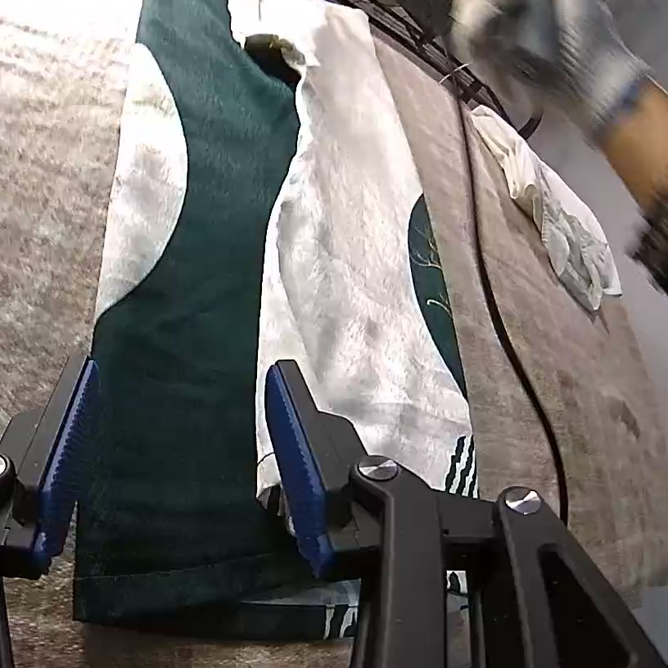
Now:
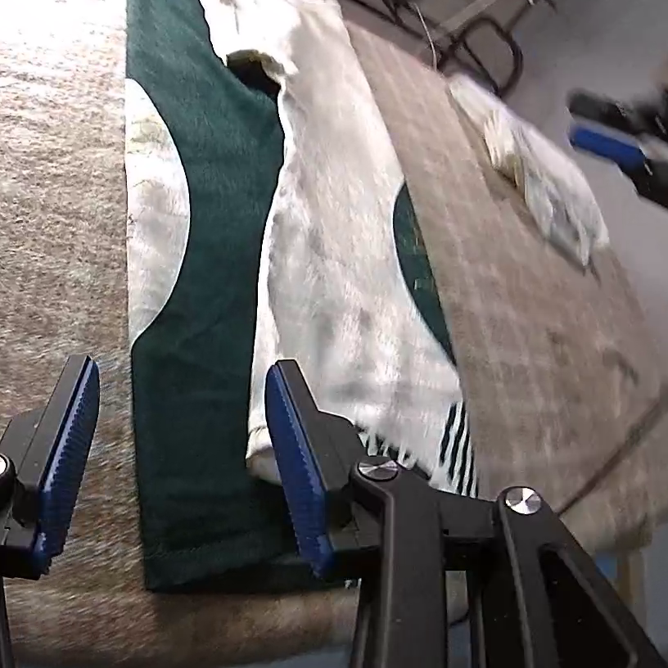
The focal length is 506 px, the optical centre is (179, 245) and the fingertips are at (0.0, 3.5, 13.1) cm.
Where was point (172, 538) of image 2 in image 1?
[116, 558]
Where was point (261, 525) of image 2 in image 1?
[229, 557]
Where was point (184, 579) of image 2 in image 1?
[124, 610]
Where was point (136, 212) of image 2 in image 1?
[125, 174]
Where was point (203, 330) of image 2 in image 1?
[187, 315]
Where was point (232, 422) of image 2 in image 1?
[215, 427]
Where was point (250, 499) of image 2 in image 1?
[222, 524]
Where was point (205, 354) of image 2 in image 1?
[188, 342]
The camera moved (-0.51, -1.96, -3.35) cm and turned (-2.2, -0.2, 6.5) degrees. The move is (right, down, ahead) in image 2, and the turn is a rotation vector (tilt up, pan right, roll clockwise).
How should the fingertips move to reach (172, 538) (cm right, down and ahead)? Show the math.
Match in image 1: (116, 558)
Lens distortion: too large to triangulate
Estimated depth ≈ 15.8 cm
Right of the camera ≈ -0.2 cm
Down from the camera ≈ 10.4 cm
From the fingertips = (right, down, depth) − fingertips = (-0.2, 10.4, 15.8) − (0.0, 3.5, 13.1) = (-0.2, 6.9, 2.7) cm
Between the fingers? no
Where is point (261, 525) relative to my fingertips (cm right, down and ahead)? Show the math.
Match in image 1: (229, 557)
Lens distortion: too large to triangulate
Estimated depth ≈ 17.3 cm
Right of the camera ≈ 3.2 cm
Down from the camera ≈ 10.9 cm
From the fingertips = (right, down, depth) − fingertips = (3.2, 10.9, 17.3) − (0.0, 3.5, 13.1) = (3.2, 7.4, 4.2) cm
Between the fingers? no
